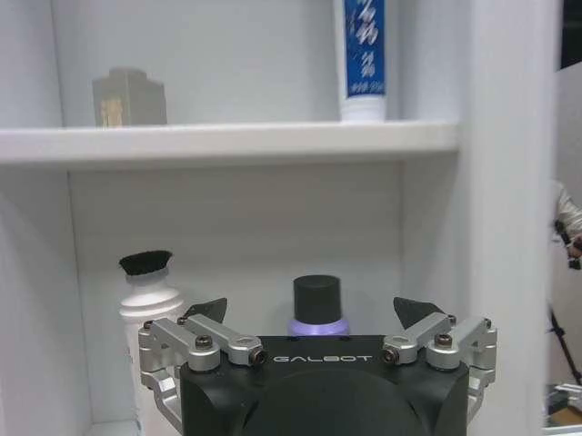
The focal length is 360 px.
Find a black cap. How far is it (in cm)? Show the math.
Pixel: (318, 303)
Opposite edges: (295, 300), (339, 298)
Size in pixels = sqrt((339 - 295)**2 + (300 - 298)**2) = 44 px
Actual size ~ 3.0 cm
Distance = focal length * actual size / size in pixels = 360 * 3.0 / 44 = 24.5 cm
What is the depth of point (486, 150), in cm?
18.9
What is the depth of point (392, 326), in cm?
31.2
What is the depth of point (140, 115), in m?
0.225
